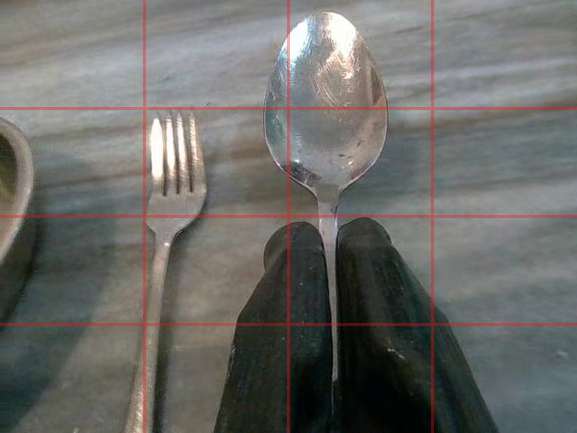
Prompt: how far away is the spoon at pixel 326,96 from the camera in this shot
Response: The depth is 0.125 m.

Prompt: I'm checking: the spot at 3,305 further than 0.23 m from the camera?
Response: no

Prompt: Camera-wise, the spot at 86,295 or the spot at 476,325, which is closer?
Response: The nearer one is the spot at 476,325.

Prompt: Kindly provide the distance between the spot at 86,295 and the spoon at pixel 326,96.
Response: It comes to 0.105 m.

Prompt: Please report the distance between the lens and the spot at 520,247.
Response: 0.111 m.

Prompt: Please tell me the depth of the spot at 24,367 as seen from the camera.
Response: The spot at 24,367 sits about 0.108 m away.

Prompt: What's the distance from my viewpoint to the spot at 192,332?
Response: 0.108 m, roughly.

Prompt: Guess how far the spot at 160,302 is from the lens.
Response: Somewhere near 0.114 m.

